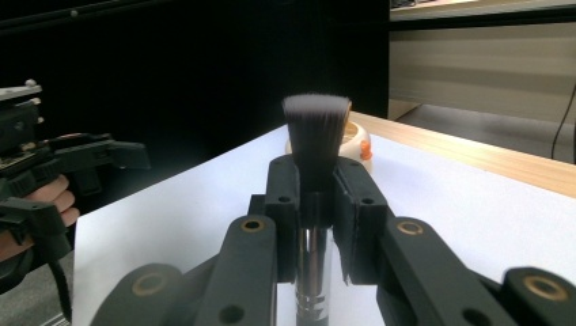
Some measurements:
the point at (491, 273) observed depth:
26.2 cm
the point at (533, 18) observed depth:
83.5 cm
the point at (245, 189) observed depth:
46.9 cm
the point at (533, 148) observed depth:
137.0 cm
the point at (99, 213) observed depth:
50.1 cm
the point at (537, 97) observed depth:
119.4 cm
